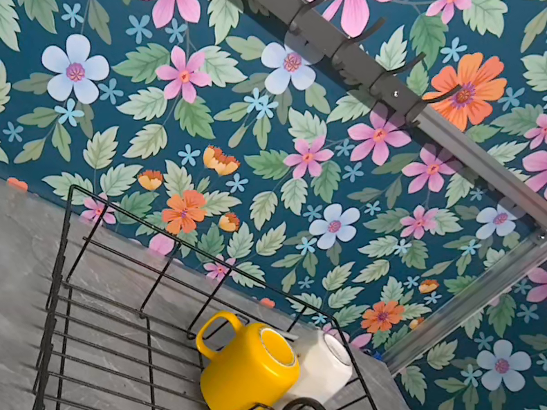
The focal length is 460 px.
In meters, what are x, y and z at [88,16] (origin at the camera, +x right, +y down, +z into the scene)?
(-0.236, -0.225, 0.559)

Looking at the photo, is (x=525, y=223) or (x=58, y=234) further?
(x=525, y=223)

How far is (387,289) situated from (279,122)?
1.414 ft

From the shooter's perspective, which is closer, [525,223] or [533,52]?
[533,52]

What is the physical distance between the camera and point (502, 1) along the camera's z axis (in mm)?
712

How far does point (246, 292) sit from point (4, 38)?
1.865 ft

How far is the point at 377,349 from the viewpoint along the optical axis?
107.5 centimetres

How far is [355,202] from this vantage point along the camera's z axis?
84.9cm

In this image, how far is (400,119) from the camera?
780mm

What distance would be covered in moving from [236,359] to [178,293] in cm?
20.8

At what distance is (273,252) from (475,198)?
1.163 feet

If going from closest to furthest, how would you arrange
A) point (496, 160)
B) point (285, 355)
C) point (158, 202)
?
point (285, 355)
point (158, 202)
point (496, 160)

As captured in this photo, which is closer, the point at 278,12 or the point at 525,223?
the point at 278,12

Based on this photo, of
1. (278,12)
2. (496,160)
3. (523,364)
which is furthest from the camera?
(523,364)

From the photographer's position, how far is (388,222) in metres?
0.891

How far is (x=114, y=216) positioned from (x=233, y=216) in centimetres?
20.0

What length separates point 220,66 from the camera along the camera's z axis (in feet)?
2.132

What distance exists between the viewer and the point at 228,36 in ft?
2.074

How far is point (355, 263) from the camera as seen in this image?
3.028 ft

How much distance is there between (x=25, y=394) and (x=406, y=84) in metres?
0.633

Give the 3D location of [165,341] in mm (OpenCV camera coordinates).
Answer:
(-149, 174, 605)

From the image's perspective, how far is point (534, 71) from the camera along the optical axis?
78.7 cm

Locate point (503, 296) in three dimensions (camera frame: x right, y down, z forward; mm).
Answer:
(416, 166, 1005)
